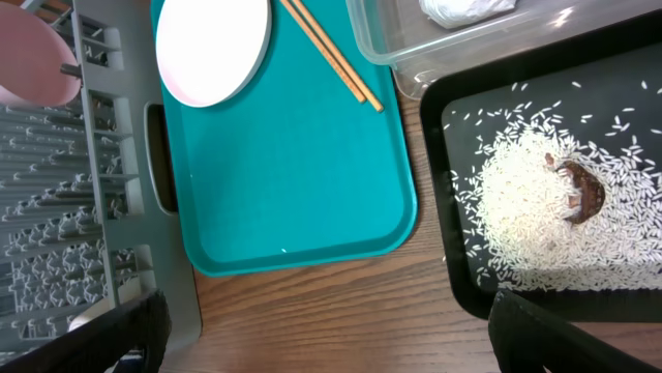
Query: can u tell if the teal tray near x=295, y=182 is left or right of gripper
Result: left
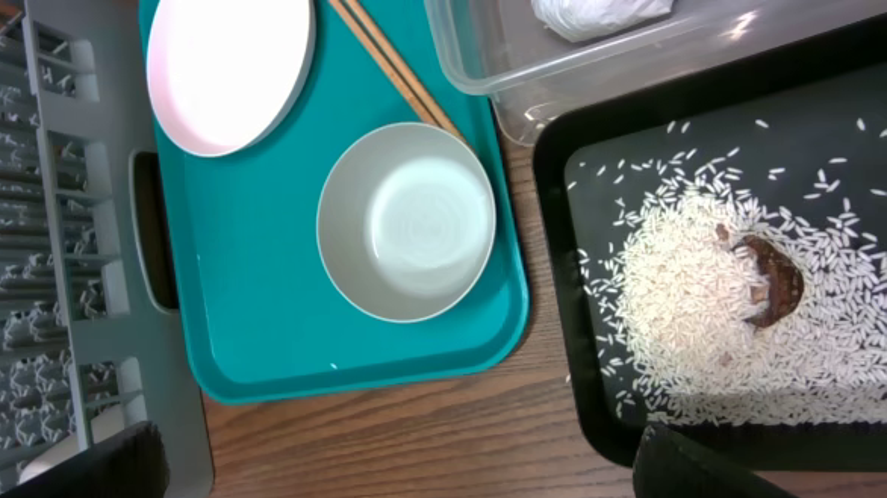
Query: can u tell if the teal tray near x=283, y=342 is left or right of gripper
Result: left
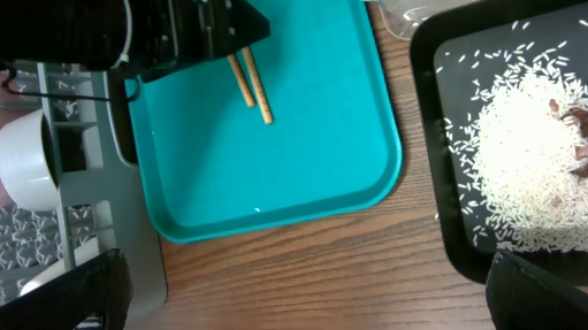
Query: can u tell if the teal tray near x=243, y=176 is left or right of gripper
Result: left
